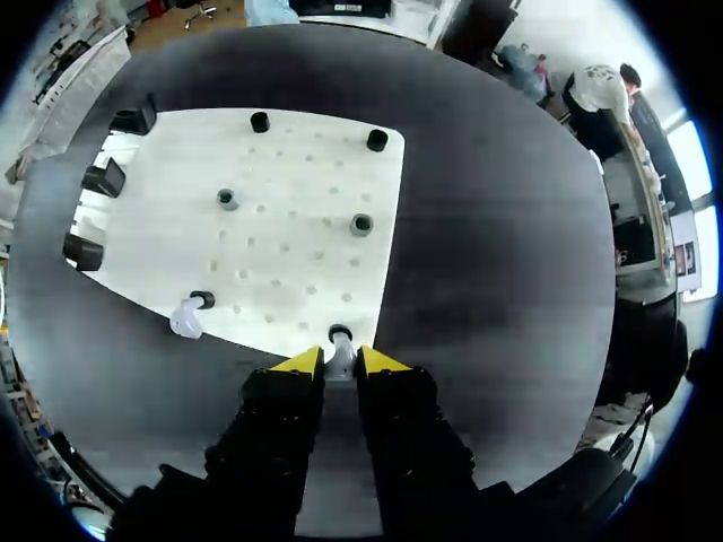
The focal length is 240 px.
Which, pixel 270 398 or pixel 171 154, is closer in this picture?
pixel 270 398

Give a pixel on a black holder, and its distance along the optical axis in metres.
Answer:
(340, 329), 0.122 metres

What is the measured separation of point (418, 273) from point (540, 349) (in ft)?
0.470

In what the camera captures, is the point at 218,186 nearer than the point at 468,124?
Yes

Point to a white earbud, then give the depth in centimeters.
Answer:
(339, 359), 9.1 centimeters

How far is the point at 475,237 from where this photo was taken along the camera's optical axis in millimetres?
153

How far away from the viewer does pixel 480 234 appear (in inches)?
6.07

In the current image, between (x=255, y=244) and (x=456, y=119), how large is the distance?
19.4 centimetres

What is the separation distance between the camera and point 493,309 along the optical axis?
14.8 cm

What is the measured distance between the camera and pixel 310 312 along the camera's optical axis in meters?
0.129

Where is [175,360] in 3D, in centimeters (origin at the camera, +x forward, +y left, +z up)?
(12.0, 11.6, -6.6)

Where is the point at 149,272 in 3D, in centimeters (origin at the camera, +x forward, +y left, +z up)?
(12.0, 13.3, -0.6)

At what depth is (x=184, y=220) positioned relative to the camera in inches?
4.99

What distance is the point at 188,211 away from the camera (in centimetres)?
12.8

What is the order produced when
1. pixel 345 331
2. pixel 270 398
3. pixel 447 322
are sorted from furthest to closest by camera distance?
pixel 447 322 > pixel 345 331 > pixel 270 398

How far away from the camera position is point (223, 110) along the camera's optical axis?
0.140m

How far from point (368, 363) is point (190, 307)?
0.088 meters

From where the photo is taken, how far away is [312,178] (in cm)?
13.9

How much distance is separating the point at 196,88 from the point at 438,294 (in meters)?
0.280
